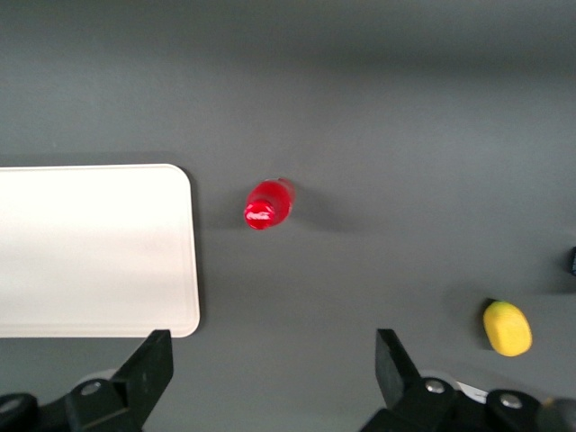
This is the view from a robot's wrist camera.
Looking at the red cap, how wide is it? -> 3 cm
